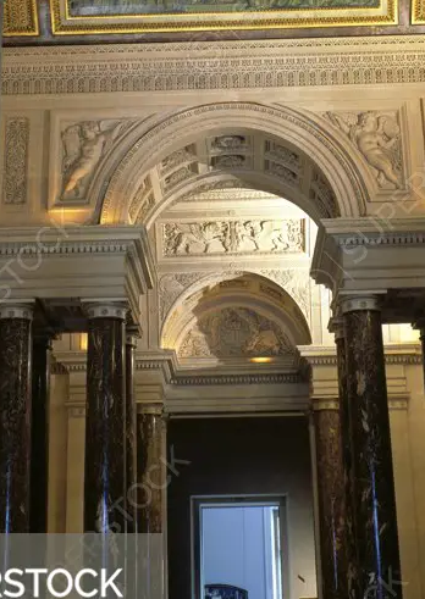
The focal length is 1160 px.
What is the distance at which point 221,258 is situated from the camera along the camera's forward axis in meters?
20.4

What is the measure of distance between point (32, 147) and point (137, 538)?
4942mm

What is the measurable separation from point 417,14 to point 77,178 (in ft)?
15.1

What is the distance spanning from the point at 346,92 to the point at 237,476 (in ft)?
36.2

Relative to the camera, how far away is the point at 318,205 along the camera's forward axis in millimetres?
15311

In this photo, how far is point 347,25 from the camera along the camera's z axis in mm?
14049

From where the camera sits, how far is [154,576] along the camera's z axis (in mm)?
18338

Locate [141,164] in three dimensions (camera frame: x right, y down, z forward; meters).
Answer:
(-0.87, -1.65, 14.05)

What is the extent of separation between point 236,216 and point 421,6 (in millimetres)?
7263

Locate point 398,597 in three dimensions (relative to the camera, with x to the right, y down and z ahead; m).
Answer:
(2.00, 3.18, 12.75)

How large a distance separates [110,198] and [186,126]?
4.20ft

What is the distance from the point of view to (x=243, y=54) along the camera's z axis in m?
14.1

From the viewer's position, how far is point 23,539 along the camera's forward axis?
43.6 feet

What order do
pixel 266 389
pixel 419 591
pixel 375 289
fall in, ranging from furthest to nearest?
pixel 266 389 → pixel 419 591 → pixel 375 289

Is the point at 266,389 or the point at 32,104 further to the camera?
the point at 266,389

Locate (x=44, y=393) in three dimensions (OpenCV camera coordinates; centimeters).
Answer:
(-212, 118, 1489)

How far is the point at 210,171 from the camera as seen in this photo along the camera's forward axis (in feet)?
51.7

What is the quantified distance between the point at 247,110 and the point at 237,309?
787 cm

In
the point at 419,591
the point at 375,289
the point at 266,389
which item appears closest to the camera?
the point at 375,289

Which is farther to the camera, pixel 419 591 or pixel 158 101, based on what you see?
pixel 419 591

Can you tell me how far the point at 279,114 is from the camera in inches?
555

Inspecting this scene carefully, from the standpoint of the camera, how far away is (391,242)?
13706mm

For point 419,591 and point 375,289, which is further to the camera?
point 419,591
